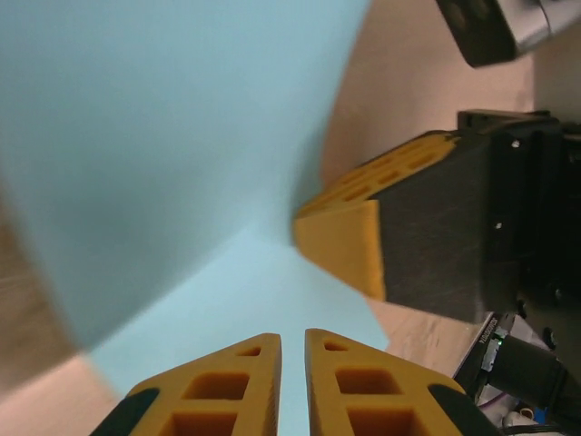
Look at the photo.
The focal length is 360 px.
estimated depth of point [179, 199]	10.2 centimeters
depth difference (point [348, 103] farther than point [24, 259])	6.8 centimeters
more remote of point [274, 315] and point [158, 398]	Point [274, 315]
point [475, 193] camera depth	10.6 centimeters
